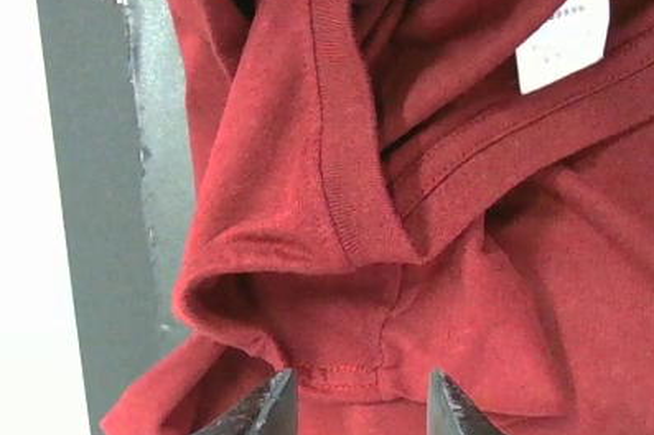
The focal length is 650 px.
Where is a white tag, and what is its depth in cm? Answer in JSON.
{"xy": [569, 43], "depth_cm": 20.6}
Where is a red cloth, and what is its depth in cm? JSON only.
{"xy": [641, 252], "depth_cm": 21.4}
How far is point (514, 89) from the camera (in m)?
0.204
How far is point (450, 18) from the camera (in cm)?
18.5
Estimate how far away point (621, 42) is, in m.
0.206
